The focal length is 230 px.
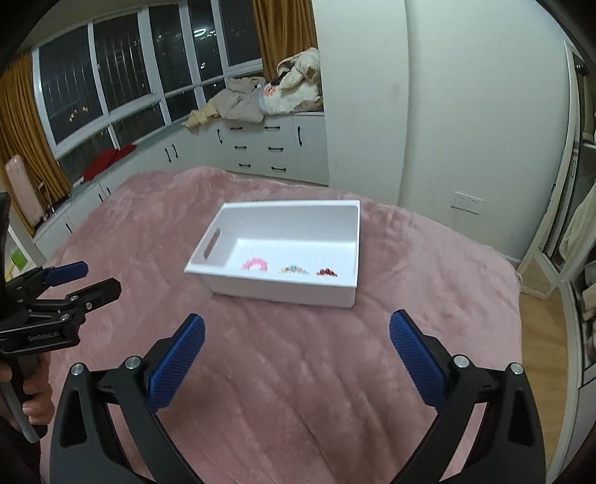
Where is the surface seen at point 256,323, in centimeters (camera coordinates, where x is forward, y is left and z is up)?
(38.2, 7.3, -13.4)

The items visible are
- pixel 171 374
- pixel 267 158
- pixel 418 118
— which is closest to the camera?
pixel 171 374

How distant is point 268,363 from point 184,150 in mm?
2033

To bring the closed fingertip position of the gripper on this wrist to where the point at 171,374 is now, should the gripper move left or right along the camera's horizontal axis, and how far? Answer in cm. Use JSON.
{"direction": "left", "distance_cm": 5.2}

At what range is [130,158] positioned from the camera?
1.355m

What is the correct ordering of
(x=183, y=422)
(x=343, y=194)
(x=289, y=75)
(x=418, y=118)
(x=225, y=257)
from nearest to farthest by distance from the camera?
(x=183, y=422)
(x=225, y=257)
(x=343, y=194)
(x=418, y=118)
(x=289, y=75)

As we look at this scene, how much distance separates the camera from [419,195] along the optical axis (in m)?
1.065

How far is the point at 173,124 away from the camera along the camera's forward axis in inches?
78.77

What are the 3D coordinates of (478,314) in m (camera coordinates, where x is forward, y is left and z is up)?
(0.301, -0.323, -0.120)

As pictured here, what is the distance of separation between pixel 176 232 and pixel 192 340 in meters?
0.557

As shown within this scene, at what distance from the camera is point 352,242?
46.6cm

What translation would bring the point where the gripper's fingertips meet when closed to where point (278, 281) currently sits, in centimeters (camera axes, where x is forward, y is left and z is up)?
(19.4, 2.9, -1.3)

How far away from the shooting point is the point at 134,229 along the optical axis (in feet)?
1.834

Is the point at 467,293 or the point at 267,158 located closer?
the point at 467,293

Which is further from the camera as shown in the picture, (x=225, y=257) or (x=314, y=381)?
(x=225, y=257)

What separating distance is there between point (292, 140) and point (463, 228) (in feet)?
4.026

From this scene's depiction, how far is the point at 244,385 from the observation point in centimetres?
30.3

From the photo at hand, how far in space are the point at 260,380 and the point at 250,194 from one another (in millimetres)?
521

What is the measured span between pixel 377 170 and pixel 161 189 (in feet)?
3.059

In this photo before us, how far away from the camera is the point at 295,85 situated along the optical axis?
1129 millimetres

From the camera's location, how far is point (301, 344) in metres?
0.343

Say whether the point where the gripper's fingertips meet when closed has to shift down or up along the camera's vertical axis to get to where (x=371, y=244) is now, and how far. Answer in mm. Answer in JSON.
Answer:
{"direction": "up", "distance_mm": 42}

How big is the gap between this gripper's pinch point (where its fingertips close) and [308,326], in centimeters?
25.1

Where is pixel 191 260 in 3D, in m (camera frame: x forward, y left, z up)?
(0.384, 0.193, -0.023)

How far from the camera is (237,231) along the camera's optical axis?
52.0cm

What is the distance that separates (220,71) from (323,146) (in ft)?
5.596

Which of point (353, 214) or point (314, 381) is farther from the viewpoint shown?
point (353, 214)
